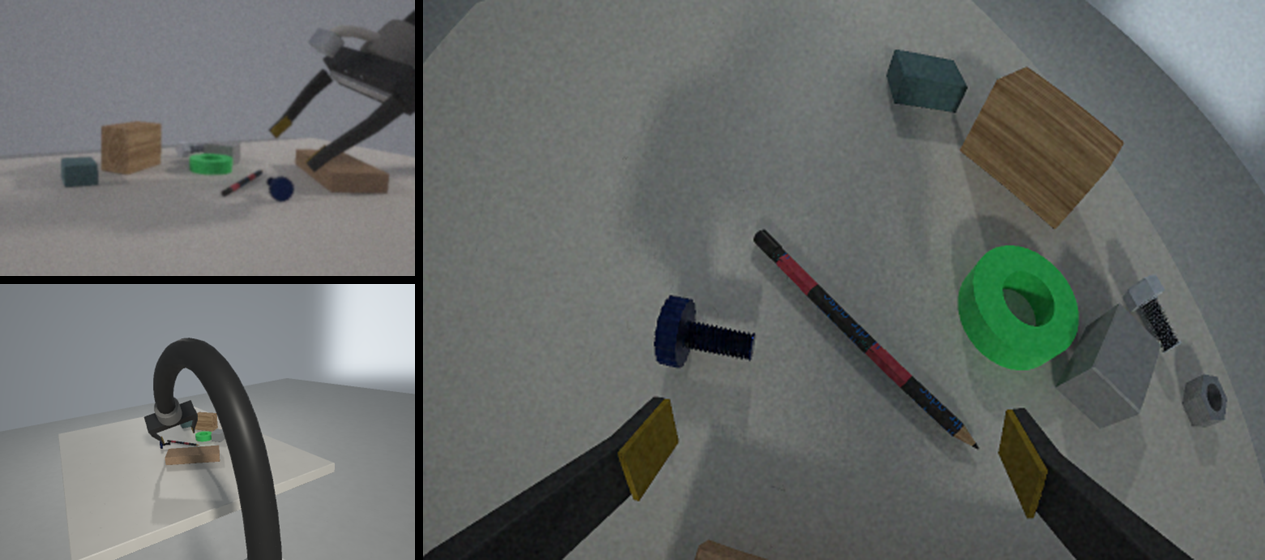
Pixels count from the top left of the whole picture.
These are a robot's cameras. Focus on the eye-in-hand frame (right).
**Question:** Would you say the block located at x=1110, y=367 is left or right of the gripper?
**Answer:** right

**Question:** Identify whether the nut located at x=1198, y=404 is left or right of the gripper in the image.
**Answer:** right

**Question:** Need to align with the roll of tape located at x=1000, y=326: what's my horizontal and vertical correction, in millimetres? A rough figure will do.
**Answer:** right by 72 millimeters; up by 8 millimeters

**Question:** Along the approach direction, how far is the block located at x=1110, y=367 past the fingertips, in millimetres? A rough figure will do.
**Answer:** 56 millimeters

